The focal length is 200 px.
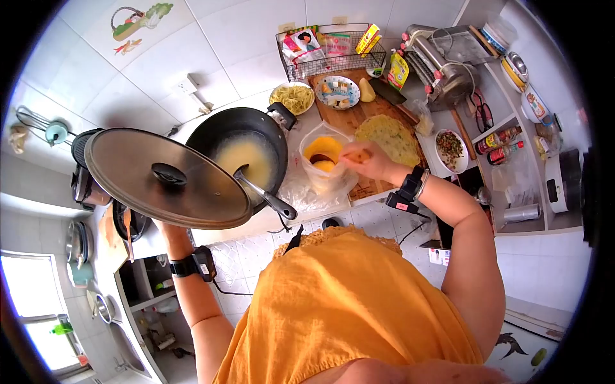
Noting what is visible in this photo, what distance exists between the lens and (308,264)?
296 millimetres

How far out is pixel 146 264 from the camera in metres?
1.11

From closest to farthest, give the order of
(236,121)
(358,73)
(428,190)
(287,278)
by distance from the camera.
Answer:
(287,278)
(428,190)
(236,121)
(358,73)

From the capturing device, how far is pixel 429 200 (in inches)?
12.18

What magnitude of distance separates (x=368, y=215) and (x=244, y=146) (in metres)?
1.05

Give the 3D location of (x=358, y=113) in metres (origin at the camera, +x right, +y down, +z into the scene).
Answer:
(0.245, -0.334, 0.706)

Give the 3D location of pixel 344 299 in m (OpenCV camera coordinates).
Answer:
(0.060, 0.127, 0.216)

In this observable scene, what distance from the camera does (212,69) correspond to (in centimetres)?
56.2

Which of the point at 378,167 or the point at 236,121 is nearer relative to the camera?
the point at 378,167

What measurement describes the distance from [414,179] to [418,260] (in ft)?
4.06

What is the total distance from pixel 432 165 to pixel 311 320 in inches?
30.48

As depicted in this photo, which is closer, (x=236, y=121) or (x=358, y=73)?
(x=236, y=121)

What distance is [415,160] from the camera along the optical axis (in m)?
0.64

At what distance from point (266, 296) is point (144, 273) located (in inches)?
57.85

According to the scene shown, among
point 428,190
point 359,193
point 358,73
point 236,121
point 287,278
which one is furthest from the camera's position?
point 358,73

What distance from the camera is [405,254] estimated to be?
1290 mm

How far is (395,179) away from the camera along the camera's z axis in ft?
1.18

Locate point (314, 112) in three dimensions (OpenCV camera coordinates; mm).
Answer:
(71, -338, 735)

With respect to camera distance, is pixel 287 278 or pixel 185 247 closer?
pixel 287 278

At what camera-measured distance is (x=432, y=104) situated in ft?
2.01

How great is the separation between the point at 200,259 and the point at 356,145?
1.204 feet

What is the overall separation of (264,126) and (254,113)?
5.2 centimetres

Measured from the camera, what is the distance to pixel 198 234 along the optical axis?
638 mm
